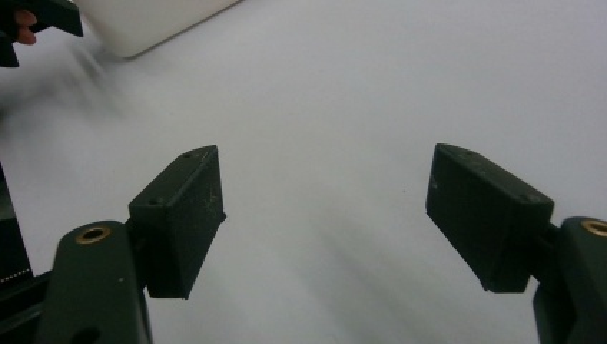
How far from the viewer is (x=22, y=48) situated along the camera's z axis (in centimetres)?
42.3

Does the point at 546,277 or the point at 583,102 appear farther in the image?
the point at 583,102

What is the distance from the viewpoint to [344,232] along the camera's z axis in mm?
168

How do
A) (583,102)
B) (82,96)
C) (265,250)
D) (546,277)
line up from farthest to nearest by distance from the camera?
1. (82,96)
2. (583,102)
3. (265,250)
4. (546,277)

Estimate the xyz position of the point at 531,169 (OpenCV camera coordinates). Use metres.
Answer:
(0.127, -0.001, 0.171)

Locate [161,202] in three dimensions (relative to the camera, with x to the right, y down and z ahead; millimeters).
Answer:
(-32, 7, 71)

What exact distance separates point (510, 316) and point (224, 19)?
0.39m

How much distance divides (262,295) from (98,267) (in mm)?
106

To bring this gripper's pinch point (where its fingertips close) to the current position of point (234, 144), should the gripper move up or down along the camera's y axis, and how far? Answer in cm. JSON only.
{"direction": "up", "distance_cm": 2.7}

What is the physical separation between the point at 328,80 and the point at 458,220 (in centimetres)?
19.1

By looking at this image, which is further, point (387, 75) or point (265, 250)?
point (387, 75)

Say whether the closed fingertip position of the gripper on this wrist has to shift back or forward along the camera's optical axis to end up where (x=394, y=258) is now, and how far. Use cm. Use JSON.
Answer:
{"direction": "forward", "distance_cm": 4.2}

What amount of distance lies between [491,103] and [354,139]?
0.10 metres

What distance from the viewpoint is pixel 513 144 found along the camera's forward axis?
0.18 metres

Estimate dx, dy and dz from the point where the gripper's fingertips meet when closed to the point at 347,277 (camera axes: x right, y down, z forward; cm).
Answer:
(1.3, 4.5, 4.0)

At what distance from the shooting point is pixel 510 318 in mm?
128

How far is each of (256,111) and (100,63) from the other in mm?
228

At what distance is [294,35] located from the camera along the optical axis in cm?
31.7

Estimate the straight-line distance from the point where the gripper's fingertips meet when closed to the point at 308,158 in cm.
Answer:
9.6

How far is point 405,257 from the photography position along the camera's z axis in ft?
0.50

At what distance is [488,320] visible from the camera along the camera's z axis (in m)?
0.13

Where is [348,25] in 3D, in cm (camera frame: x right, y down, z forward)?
(4.5, -14.6, 31.0)

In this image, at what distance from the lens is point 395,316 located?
137 millimetres

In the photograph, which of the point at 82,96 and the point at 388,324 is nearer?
the point at 388,324

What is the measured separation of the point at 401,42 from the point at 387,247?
0.648 ft

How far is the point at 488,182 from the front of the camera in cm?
7.7

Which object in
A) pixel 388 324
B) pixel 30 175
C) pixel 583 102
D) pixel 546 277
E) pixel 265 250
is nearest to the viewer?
pixel 546 277
